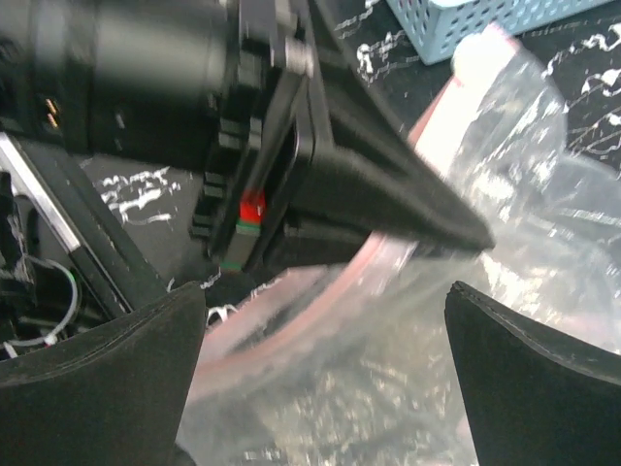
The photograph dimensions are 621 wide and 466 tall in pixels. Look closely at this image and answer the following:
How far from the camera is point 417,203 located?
5.11 inches

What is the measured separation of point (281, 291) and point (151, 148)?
8.58 inches

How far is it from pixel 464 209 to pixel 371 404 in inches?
8.38

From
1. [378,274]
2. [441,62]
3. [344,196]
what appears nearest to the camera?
[344,196]

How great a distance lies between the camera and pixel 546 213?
1.162ft

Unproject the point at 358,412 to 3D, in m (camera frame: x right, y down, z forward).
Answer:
(0.036, 0.134, 0.311)

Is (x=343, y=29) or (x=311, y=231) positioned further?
(x=343, y=29)

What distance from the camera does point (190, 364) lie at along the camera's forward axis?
133 millimetres

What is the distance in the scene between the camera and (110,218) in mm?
370

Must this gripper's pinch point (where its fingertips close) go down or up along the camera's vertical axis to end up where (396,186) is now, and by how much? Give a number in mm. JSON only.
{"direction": "up", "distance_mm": 34}

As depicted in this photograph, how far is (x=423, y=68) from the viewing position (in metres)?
0.40

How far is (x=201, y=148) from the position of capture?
0.13 metres

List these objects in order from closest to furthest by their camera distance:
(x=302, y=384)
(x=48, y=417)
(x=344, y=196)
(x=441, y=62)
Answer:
(x=48, y=417) → (x=344, y=196) → (x=302, y=384) → (x=441, y=62)

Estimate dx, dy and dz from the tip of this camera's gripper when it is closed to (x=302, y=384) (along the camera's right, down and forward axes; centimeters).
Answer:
(-1.1, 9.4, 16.8)

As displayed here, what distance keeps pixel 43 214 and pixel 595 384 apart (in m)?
0.42

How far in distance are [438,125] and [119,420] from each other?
14.3 cm

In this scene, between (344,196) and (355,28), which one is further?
(355,28)

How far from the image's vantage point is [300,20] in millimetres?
126

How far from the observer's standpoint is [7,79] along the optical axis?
0.11 metres

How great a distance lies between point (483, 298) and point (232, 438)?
0.823 feet

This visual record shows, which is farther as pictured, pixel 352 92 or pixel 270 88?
pixel 352 92

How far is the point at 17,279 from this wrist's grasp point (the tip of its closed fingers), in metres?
0.19

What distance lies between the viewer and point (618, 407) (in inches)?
2.27

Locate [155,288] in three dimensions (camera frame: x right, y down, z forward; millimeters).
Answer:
(-127, 46, 350)

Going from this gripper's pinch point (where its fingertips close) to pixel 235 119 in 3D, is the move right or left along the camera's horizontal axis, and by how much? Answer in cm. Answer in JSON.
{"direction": "left", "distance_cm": 2.5}

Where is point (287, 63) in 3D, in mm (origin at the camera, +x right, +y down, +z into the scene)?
(-5, -38, 95)
